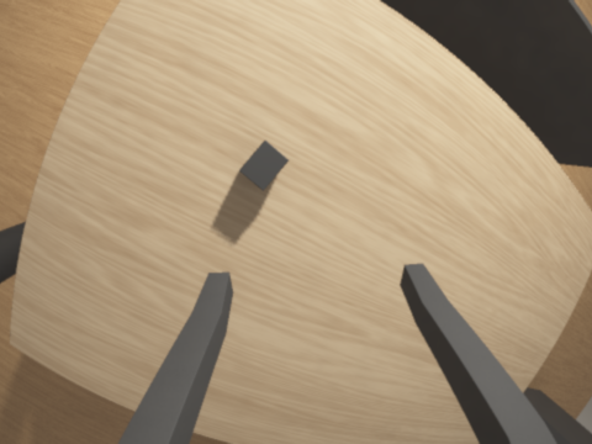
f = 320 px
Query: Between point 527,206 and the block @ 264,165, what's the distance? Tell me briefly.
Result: Around 498 millimetres, point to point.
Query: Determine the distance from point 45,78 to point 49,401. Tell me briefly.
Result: Somewhere around 1534 millimetres.
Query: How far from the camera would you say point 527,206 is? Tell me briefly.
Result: Maybe 495 millimetres.
